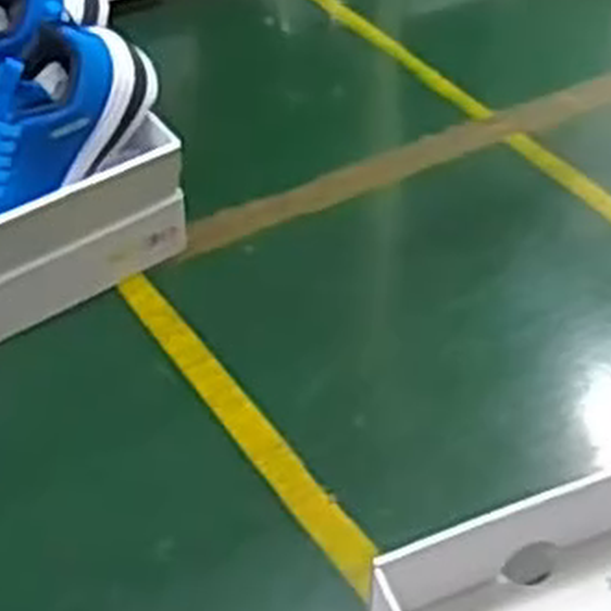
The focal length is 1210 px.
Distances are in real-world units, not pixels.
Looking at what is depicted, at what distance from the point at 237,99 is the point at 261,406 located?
0.70 meters

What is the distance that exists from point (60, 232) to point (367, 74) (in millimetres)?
690

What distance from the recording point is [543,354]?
86.3 cm

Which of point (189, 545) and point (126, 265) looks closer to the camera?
point (189, 545)

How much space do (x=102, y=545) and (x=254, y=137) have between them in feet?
2.63

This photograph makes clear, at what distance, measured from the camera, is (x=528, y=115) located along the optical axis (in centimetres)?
104.4

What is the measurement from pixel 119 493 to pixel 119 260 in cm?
18.8

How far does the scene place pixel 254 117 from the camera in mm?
1419

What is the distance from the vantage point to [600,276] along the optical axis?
2.977ft

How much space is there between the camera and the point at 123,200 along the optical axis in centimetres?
82.7

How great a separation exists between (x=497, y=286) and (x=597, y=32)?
2.511 feet

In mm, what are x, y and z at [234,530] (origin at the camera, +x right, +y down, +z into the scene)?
(-41, 128, 705)

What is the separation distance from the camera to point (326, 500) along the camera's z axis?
28.04 inches

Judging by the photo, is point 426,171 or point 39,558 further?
point 426,171

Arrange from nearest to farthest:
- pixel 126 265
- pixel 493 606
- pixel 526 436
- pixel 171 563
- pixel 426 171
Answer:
pixel 493 606, pixel 171 563, pixel 526 436, pixel 126 265, pixel 426 171

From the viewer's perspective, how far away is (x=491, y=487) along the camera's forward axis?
28.55 inches

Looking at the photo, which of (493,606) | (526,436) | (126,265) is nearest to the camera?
(493,606)

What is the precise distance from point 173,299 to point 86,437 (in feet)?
0.47

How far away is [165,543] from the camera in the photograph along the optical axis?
70.3cm

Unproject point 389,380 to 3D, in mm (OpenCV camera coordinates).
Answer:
(57, 50, 823)

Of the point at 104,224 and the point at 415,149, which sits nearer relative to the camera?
the point at 104,224

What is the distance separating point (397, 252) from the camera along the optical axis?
92.4cm

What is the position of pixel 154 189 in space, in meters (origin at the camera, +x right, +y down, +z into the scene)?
(-0.105, -0.081, 0.836)
